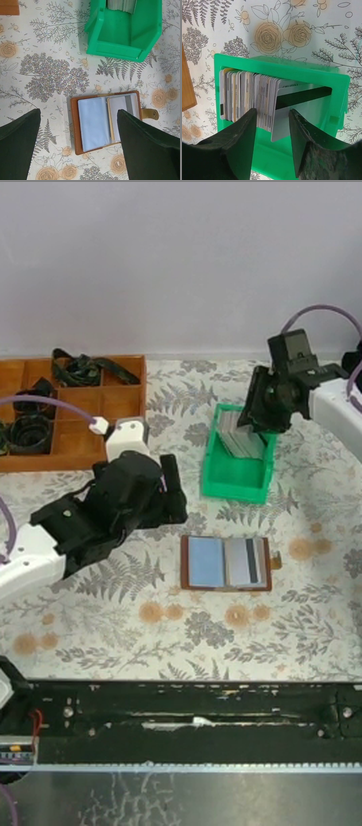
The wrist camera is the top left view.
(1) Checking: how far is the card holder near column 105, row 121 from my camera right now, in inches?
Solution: approximately 12.4 in
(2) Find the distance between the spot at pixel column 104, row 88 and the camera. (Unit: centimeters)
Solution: approximately 33.2 cm
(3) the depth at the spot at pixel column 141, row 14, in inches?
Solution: approximately 13.0 in
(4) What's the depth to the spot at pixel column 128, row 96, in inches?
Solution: approximately 13.1 in
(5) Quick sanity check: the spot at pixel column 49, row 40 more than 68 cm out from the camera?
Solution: no
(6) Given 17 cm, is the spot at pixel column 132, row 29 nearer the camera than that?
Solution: no
